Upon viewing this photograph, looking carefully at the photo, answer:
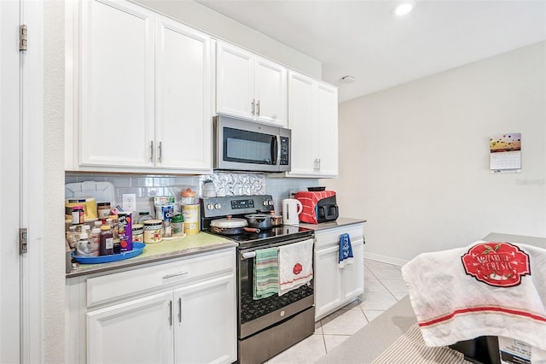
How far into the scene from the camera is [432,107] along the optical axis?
11.6 ft

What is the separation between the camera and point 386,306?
8.79ft

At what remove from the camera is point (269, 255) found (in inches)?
71.2

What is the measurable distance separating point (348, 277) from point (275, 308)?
1001 millimetres

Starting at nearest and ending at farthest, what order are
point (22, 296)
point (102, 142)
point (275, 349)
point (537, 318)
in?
point (537, 318) → point (22, 296) → point (102, 142) → point (275, 349)

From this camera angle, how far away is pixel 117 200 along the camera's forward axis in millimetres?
1783

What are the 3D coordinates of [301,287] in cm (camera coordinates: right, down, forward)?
(23, 83, 206)

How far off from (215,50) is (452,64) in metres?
2.99

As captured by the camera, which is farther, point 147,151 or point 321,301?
point 321,301

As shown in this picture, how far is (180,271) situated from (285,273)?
0.74m

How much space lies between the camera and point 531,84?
9.10 feet

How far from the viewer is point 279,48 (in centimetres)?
279

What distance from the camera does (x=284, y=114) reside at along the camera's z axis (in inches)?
97.4

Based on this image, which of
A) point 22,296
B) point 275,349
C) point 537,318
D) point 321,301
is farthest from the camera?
point 321,301

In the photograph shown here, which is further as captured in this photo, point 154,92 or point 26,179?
point 154,92

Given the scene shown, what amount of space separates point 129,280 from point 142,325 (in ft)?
0.84

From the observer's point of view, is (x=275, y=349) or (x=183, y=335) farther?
(x=275, y=349)

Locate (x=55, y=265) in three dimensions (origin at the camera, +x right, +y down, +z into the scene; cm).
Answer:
(-86, 33, 104)

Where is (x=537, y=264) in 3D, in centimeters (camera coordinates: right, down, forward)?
(56, 17, 55)

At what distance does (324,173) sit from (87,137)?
2.14m

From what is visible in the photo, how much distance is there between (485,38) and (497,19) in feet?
1.11

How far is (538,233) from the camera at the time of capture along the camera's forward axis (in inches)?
106

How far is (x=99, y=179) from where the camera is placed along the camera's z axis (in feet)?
5.64
